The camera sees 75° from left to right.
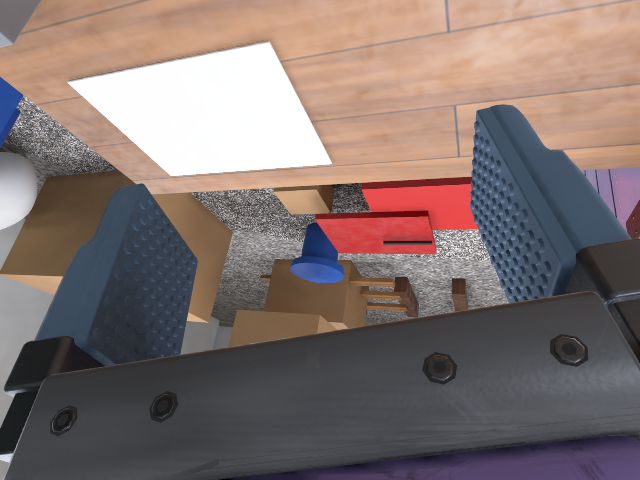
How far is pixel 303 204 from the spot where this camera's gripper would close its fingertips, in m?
1.916

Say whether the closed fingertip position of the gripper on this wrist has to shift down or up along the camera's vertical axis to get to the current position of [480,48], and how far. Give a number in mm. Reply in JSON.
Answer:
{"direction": "up", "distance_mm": 176}

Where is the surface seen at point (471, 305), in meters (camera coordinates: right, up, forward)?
(1.236, -0.534, 3.422)

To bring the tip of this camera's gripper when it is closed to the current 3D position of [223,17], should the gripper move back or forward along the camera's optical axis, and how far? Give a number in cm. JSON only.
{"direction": "forward", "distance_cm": 29.8}

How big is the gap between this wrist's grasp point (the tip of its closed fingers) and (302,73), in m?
0.392

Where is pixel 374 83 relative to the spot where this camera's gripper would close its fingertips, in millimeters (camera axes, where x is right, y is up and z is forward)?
(63, 164, 346)

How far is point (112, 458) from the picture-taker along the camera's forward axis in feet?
0.206

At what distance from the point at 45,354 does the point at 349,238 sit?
1950mm

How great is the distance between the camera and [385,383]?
0.061m

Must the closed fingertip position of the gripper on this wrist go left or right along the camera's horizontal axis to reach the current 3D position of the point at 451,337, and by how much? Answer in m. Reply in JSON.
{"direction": "right", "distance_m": 0.021}

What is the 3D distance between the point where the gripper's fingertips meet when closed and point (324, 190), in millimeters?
1873

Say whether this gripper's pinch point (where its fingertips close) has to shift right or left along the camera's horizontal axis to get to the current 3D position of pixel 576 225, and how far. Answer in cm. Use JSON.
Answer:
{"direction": "right", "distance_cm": 4.9}

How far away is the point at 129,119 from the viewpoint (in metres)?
0.604

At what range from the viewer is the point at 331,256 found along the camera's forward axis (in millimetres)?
2417

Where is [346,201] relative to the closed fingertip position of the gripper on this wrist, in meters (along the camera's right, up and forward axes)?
(0.141, 0.189, 2.077)

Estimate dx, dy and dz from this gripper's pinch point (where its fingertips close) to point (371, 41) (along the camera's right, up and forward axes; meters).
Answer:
(0.054, 0.188, 0.296)

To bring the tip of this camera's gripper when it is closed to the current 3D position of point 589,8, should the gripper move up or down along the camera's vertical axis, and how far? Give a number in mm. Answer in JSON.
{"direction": "up", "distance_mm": 187}

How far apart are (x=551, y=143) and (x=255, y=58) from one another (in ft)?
1.220

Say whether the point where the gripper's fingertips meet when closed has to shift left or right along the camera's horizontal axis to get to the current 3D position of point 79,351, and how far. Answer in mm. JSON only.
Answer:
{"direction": "left", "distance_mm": 50}

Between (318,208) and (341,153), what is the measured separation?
4.748 ft
